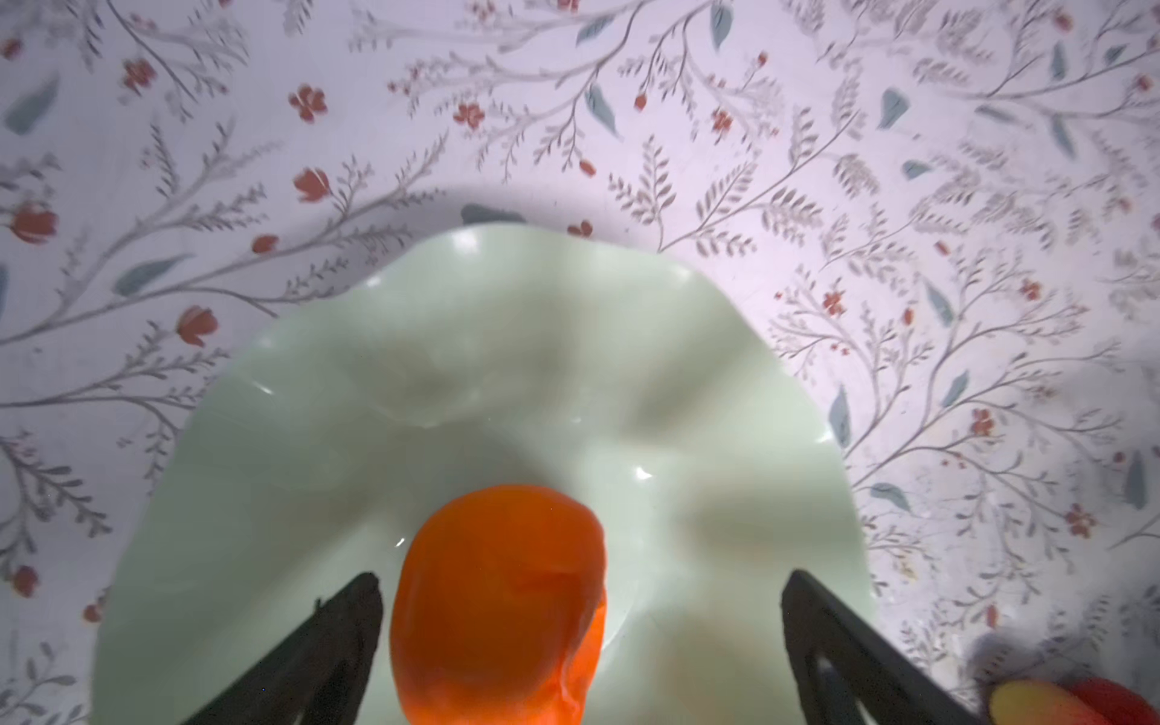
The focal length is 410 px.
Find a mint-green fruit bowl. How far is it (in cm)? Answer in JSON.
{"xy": [503, 351], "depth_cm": 15.6}
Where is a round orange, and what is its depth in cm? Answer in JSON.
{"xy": [496, 596], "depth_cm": 11.2}
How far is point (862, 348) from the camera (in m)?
0.223
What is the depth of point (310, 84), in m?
0.195
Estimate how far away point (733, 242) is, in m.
0.220
